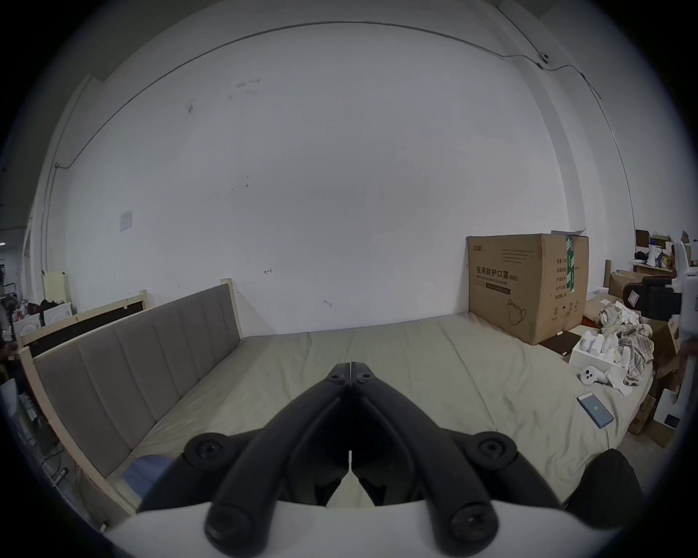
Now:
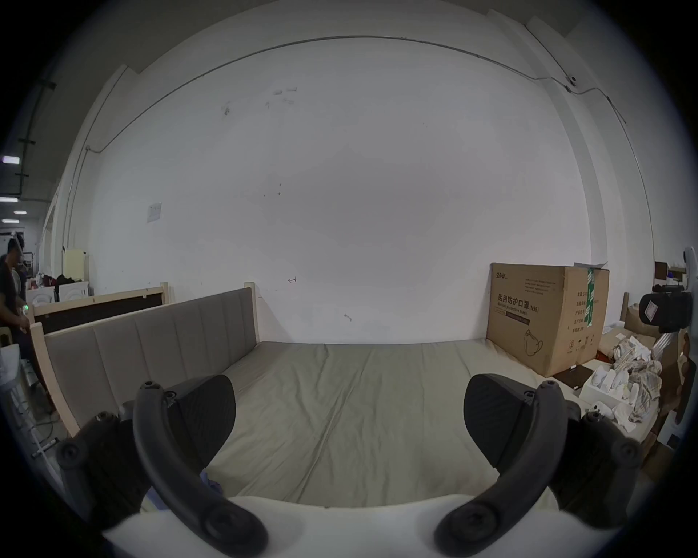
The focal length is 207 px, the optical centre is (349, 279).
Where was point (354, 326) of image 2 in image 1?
[335, 311]
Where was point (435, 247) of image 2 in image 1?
[409, 225]
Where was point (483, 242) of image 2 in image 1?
[458, 217]
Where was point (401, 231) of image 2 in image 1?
[373, 211]
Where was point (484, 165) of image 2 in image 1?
[454, 140]
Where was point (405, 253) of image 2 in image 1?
[378, 233]
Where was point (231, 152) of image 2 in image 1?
[197, 149]
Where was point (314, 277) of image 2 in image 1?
[289, 266]
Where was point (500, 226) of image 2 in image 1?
[474, 200]
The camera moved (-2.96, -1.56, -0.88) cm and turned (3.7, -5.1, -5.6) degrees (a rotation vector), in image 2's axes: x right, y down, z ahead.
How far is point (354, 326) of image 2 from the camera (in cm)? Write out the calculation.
In image 1: (335, 311)
Lens distortion: small
Without the rotation = (335, 311) rotated by (-3.7, 5.1, 5.6) degrees = (350, 324)
Shift in x = 350 - 354 = -4 px, too small to triangulate
Depth by eye: about 120.5 cm
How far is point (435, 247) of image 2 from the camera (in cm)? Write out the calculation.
In image 1: (409, 225)
Lens distortion: small
Without the rotation = (409, 225) rotated by (-3.7, 5.1, 5.6) degrees = (433, 245)
Shift in x = 433 - 435 = -2 px, too small to triangulate
Depth by eye: about 115.0 cm
